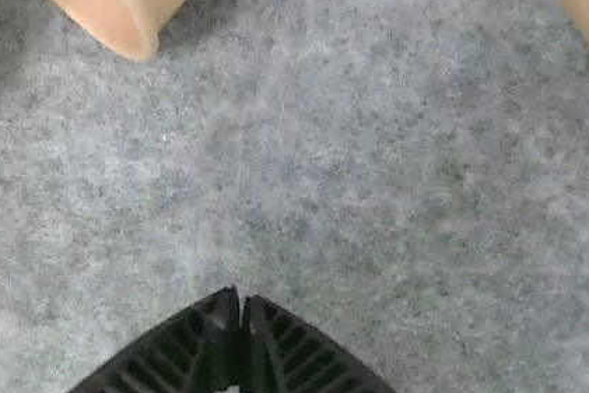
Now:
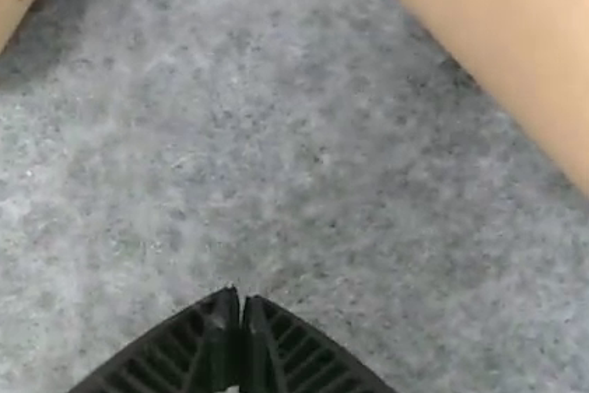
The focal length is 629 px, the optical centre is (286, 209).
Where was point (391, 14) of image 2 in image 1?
[554, 43]
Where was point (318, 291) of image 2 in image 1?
[438, 308]
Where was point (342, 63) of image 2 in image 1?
[497, 84]
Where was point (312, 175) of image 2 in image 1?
[451, 191]
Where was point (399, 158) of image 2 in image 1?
[541, 190]
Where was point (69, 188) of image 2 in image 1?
[203, 159]
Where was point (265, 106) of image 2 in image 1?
[412, 114]
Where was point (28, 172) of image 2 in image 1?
[164, 137]
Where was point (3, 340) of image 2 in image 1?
[115, 298]
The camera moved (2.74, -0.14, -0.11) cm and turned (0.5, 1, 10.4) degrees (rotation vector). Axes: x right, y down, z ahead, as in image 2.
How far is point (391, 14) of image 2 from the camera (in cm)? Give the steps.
Same point in image 1: (554, 43)
Lens distortion: small
Corrected for the turn = (554, 43) rotated by (-0.5, -1, -10.4) degrees = (507, 6)
Disparity in x = 507 - 391 = 116 px
Pixels from centre = 507 - 286 = 221 px
Depth = (focal length * move right - pixels from centre * move ahead) / disparity = (629 * 2.74 - 221 * (-0.11)) / 116 = (1723.46 - (-24.31)) / 116 = 1747.77 / 116 = 15.1 cm
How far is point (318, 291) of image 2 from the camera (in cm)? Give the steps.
Same point in image 1: (438, 308)
Lens distortion: small
Corrected for the turn = (438, 308) rotated by (-0.5, -1, -10.4) degrees = (442, 285)
Disparity in x = 442 - 318 = 124 px
Pixels from centre = 442 - 286 = 156 px
Depth = (focal length * move right - pixels from centre * move ahead) / disparity = (629 * 2.74 - 156 * (-0.11)) / 124 = (1723.46 - (-17.16)) / 124 = 1740.62 / 124 = 14.0 cm
